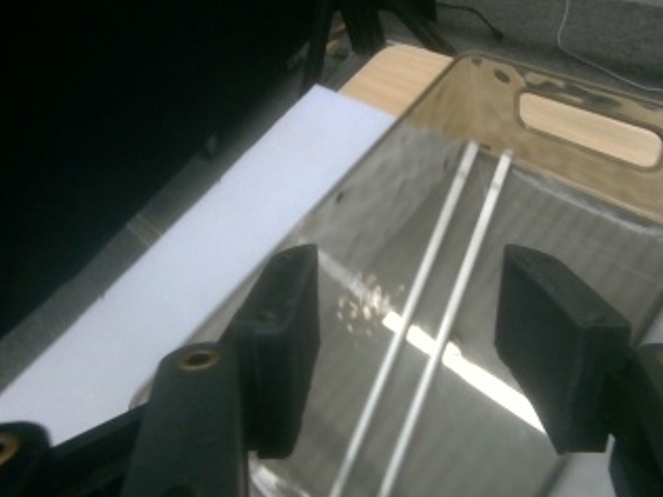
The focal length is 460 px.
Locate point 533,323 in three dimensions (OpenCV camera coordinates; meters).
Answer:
(0.037, 0.014, 0.081)

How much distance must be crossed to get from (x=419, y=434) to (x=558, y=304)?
0.591ft

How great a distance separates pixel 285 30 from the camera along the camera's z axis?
1283 mm

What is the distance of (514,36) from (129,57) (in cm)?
106.7

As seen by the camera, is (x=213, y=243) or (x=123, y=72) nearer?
(x=213, y=243)

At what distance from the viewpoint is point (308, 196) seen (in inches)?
13.61

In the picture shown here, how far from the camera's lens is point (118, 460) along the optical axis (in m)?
0.06

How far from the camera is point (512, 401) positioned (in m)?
0.22

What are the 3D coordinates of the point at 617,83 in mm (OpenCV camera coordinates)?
(750, -434, 1136)

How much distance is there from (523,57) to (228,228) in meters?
1.25

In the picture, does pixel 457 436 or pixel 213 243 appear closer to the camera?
pixel 457 436

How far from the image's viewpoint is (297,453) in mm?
248

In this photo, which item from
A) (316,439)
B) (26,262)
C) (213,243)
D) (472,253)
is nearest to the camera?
(316,439)

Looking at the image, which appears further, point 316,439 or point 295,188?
point 295,188

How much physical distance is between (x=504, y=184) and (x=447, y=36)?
134.5 cm

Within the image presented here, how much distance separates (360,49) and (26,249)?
1.03 metres

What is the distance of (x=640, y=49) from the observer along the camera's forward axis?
1.17 m

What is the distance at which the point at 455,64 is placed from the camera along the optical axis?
0.848 ft

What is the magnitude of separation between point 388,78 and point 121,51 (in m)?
0.78

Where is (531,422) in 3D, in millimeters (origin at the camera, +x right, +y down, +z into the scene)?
(98, 85, 216)

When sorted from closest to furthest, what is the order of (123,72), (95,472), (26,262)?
(95,472), (123,72), (26,262)

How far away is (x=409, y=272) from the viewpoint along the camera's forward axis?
0.28 m

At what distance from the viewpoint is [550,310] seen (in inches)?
2.93
